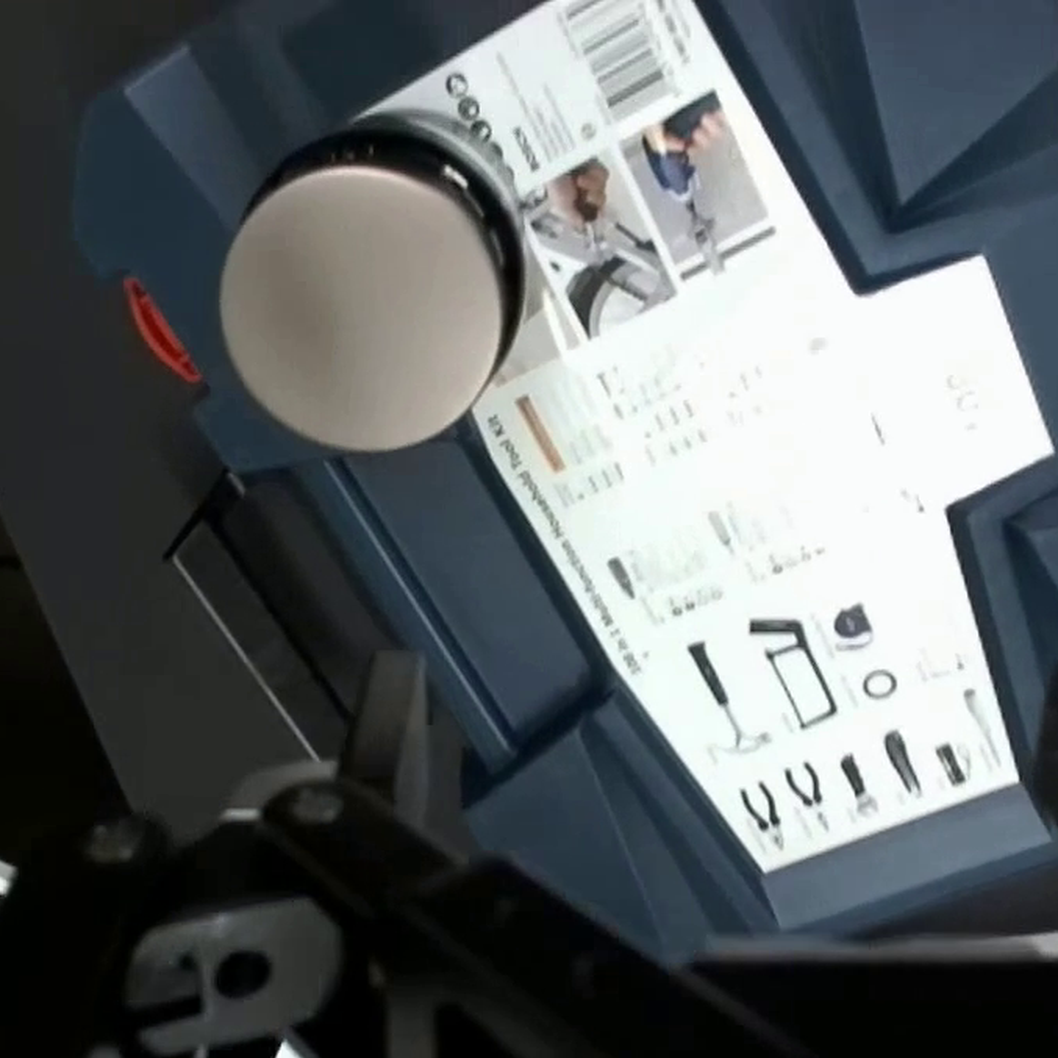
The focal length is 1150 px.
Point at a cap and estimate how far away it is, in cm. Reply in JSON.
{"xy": [361, 311], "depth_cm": 21.9}
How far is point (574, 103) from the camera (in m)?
0.31
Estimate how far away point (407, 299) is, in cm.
21.8
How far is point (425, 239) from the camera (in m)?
0.21
